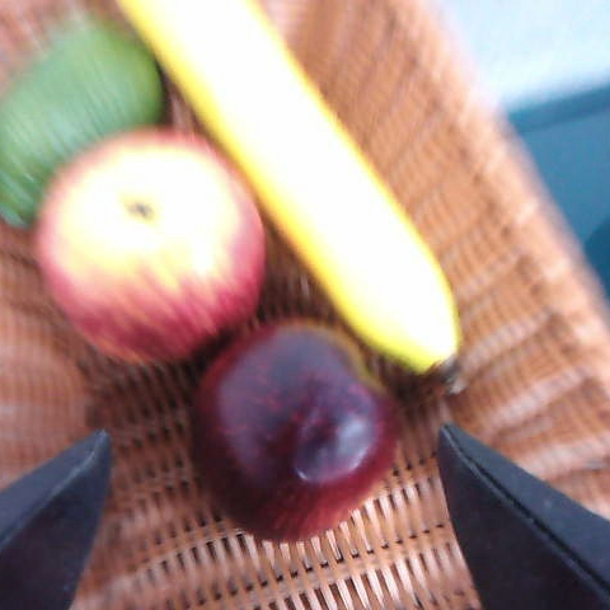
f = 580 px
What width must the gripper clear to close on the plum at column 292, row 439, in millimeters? 55 millimeters
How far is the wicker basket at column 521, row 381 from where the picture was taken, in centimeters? 18.4 centimeters
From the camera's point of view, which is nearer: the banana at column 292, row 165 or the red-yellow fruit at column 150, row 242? the red-yellow fruit
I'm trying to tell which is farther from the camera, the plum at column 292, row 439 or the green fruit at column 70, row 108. the green fruit
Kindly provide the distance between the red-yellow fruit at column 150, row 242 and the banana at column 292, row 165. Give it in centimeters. 6.1 centimeters
